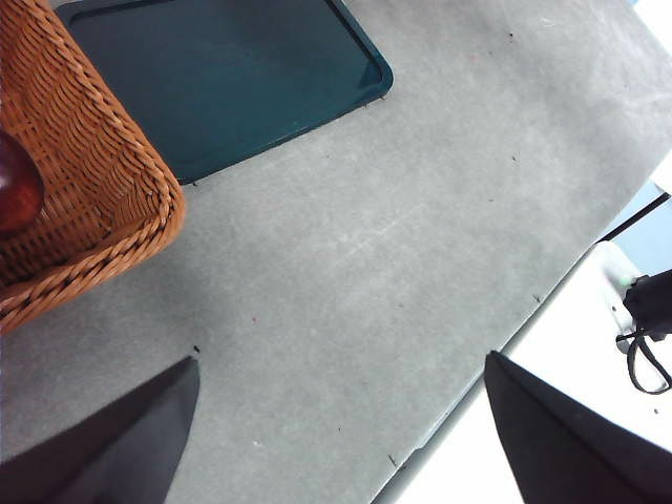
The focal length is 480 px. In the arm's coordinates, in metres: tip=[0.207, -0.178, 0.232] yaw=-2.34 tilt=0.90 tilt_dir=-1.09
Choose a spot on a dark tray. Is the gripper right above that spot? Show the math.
Dark tray: pixel (232, 74)
Spot straight below the gripper: (220, 448)
Offset right in the picture ≈ -0.025 m, ignoring height (the point only appears right of the landing spot because of the viewpoint)
Offset up in the picture ≈ 0.290 m
Picture right, in the arm's axes = (cos(yaw), sin(yaw)) = (cos(-2.34), sin(-2.34)) = (-0.696, -0.718)
Picture up, in the arm's axes = (-sin(yaw), cos(yaw)) = (0.718, -0.696)
Move = offset right · picture right + offset up · picture up = -0.025 · (-0.696, -0.718) + 0.290 · (0.718, -0.696) = (0.226, -0.184) m
Target = tip + move = (0.207, -0.178) + (0.226, -0.184) = (0.433, -0.362) m
Length of the move = √(0.226² + (-0.184)²) = 0.291 m
Lined up (within 0.02 m)? 0.291 ≥ 0.02, so no
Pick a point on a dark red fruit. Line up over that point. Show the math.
Dark red fruit: pixel (16, 195)
Spot straight below the gripper: (220, 448)
Offset right in the picture ≈ -0.128 m
Offset up in the picture ≈ 0.112 m
Picture right, in the arm's axes = (cos(yaw), sin(yaw)) = (cos(-2.34), sin(-2.34)) = (-0.696, -0.718)
Picture up, in the arm's axes = (-sin(yaw), cos(yaw)) = (0.718, -0.696)
Move = offset right · picture right + offset up · picture up = -0.128 · (-0.696, -0.718) + 0.112 · (0.718, -0.696) = (0.170, 0.014) m
Target = tip + move = (0.207, -0.178) + (0.170, 0.014) = (0.377, -0.164) m
Length of the move = √(0.170² + 0.014²) = 0.171 m
Lined up already (within 0.02 m)? 0.171 ≥ 0.02, so no
